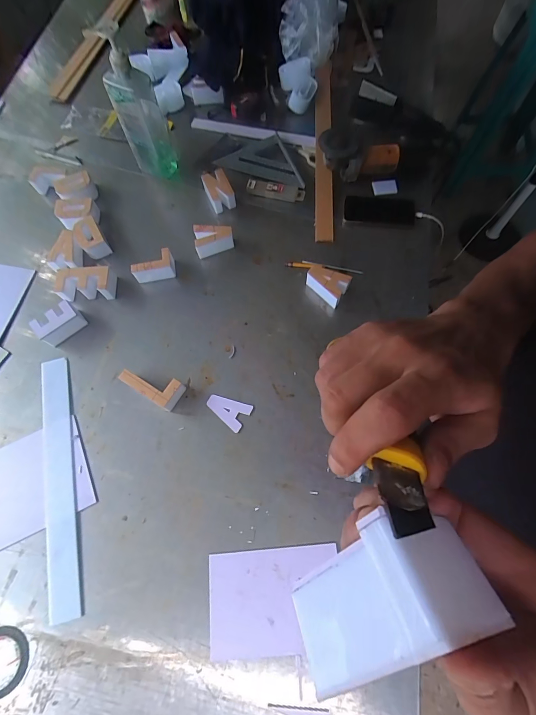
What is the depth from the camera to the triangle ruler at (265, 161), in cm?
83.2
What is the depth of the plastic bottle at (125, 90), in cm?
72.3
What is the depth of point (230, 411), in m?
0.630
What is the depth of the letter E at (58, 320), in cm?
68.1
